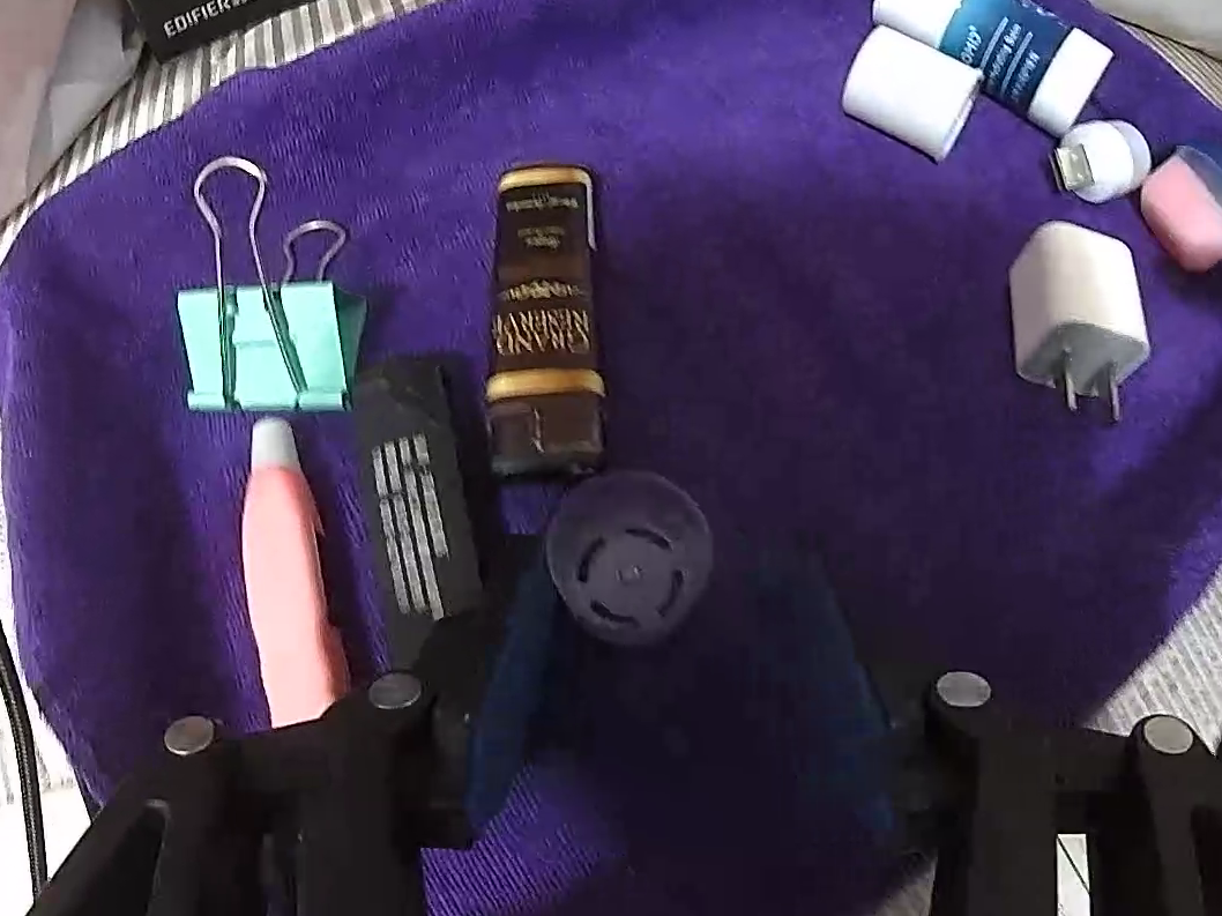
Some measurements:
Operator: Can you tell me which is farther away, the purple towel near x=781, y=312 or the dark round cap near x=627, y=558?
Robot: The purple towel.
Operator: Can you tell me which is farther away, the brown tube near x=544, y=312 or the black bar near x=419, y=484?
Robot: The brown tube.
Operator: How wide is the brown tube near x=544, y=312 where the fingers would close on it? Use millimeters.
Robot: 21 mm.
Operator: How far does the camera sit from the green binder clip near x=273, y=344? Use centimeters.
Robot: 13.1 cm.
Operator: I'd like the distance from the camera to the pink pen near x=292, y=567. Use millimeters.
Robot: 112 mm.
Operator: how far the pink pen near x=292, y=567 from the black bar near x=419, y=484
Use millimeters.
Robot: 29 mm.
